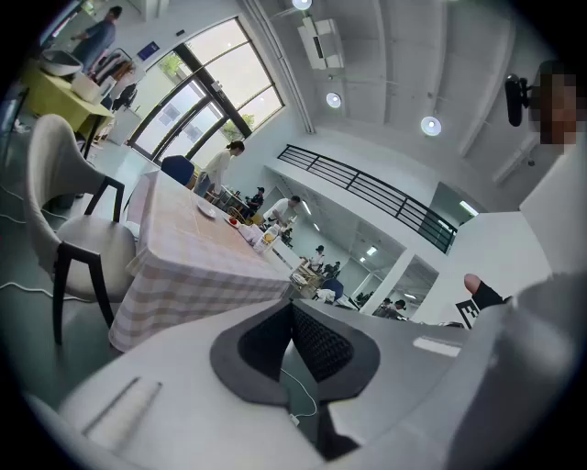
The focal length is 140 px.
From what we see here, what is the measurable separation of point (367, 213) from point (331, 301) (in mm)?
2207

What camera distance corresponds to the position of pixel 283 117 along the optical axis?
4.08m

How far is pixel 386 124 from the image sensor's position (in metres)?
3.65

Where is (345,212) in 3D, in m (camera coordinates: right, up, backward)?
(1.607, 0.619, -4.093)

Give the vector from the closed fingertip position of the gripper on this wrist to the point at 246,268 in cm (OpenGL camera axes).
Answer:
(-17.8, -7.7, -37.0)

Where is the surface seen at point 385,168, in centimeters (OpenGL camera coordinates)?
(264.3, 183.5, -332.2)

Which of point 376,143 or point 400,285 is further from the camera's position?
point 400,285

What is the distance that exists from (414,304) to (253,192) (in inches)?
316.46

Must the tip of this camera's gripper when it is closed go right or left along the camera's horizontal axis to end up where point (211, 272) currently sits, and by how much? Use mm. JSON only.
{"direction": "left", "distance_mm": 217}

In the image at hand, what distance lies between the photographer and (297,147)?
4.71m

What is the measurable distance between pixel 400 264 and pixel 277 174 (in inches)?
203.20

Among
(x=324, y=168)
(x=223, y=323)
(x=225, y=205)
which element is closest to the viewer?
(x=223, y=323)

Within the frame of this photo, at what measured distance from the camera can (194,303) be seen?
12.41 inches

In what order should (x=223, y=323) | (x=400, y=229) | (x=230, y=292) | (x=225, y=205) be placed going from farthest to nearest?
(x=225, y=205), (x=400, y=229), (x=230, y=292), (x=223, y=323)

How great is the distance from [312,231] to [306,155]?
3.03 metres

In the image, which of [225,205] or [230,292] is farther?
[225,205]

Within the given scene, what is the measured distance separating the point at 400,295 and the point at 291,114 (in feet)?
27.03

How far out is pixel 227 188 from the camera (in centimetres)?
353.1

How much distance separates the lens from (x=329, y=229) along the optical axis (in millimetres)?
5523

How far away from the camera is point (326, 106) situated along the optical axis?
167.80 inches

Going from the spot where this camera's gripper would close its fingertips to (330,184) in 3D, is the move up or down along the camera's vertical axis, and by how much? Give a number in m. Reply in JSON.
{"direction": "up", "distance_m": 1.390}

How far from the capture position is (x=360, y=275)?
5063 millimetres

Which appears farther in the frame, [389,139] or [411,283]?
[411,283]

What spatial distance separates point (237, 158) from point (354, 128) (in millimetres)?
4251

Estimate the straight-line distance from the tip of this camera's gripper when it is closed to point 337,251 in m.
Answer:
5.70

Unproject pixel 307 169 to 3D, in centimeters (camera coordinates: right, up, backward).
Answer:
(47.6, 207.1, -428.5)

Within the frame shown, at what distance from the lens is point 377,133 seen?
3.70 meters
